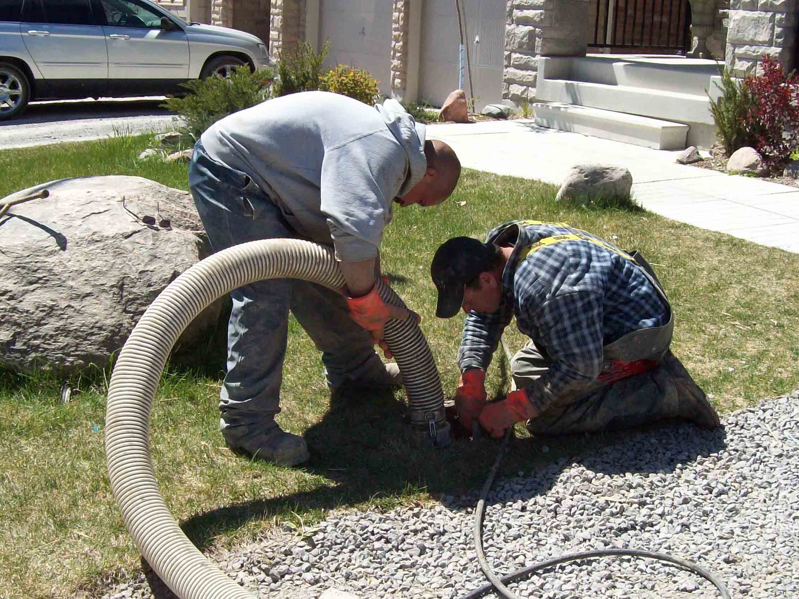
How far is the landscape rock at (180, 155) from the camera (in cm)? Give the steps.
Opposite edges: (166, 156), (192, 155)
True size ≈ 26.5 cm
Size in pixels = √((192 − 166)² + (156 − 155)²) = 26 px
Focal length ≈ 900 px
Depth = focal length × true size ÷ size in pixels = 900 × 26.5 ÷ 26 = 917.3 cm
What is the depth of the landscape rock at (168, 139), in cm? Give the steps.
Opposite edges: (155, 138), (181, 135)
True size ≈ 29.9 cm
Size in pixels = √((181 − 155)² + (138 − 135)²) = 26 px
Depth = focal length × true size ÷ size in pixels = 900 × 29.9 ÷ 26 = 1035.0 cm
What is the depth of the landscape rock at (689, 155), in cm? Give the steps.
Opposite edges: (675, 160), (699, 153)
True size ≈ 27.7 cm
Size in pixels = √((699 − 675)² + (160 − 153)²) = 25 px
Depth = focal length × true size ÷ size in pixels = 900 × 27.7 ÷ 25 = 997.2 cm
